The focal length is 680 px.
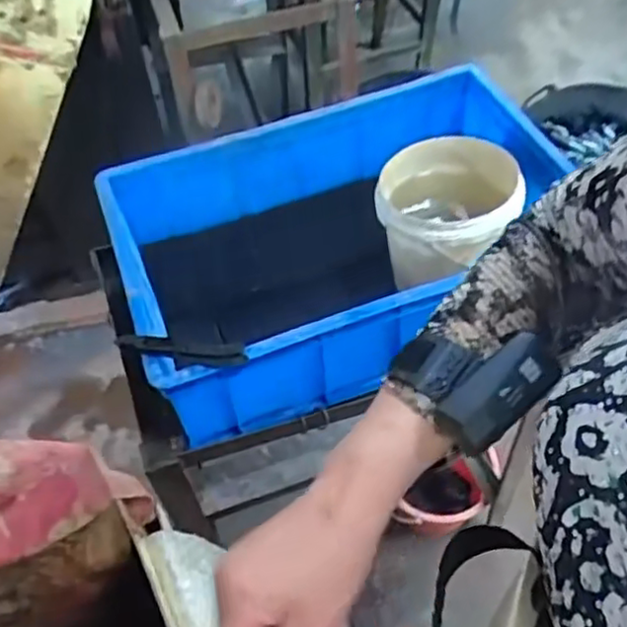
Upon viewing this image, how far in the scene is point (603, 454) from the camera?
11.01 inches

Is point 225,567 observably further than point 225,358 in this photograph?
No

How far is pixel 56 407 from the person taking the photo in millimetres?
1520

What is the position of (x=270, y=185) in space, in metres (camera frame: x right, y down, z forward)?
(-0.059, -0.174, 0.935)

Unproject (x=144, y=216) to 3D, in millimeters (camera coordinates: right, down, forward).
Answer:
(-224, -128, 909)

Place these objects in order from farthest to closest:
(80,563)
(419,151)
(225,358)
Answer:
(419,151) → (225,358) → (80,563)

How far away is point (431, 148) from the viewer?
81.1 cm

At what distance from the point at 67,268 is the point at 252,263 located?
901mm

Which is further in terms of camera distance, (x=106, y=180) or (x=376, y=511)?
(x=106, y=180)

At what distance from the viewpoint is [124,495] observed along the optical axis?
47.2 centimetres

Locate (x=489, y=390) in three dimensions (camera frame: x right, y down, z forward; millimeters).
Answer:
(90, 40, 351)

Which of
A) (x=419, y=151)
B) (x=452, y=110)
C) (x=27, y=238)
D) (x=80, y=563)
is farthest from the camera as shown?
(x=27, y=238)

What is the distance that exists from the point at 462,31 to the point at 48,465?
250.0cm

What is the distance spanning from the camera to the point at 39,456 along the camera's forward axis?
483 mm

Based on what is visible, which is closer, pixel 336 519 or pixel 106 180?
pixel 336 519

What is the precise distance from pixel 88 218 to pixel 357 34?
3.856 ft

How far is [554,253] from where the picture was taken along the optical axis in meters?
0.399

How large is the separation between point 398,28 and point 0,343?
66.15 inches

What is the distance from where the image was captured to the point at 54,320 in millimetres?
1632

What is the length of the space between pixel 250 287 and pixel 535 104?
1330mm

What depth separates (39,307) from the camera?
1.637m

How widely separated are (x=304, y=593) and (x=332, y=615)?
0.019 m

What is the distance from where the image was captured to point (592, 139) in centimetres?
184.4
